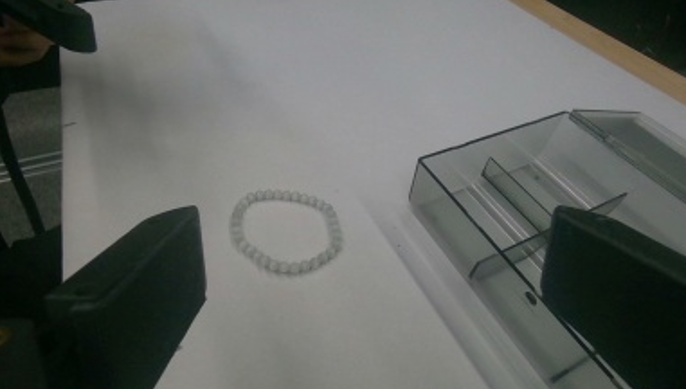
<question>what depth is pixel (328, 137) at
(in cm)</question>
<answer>Its depth is about 29.7 centimetres.</answer>
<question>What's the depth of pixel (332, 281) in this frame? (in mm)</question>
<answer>Pixel (332, 281) sits about 216 millimetres away.</answer>
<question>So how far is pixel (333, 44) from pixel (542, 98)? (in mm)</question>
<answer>203 millimetres or so.</answer>
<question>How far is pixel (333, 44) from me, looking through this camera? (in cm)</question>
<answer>About 39.4 centimetres from the camera.</answer>
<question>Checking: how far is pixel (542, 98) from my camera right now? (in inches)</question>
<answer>It's 14.1 inches away.</answer>
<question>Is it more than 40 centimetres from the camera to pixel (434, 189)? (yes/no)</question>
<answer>No</answer>
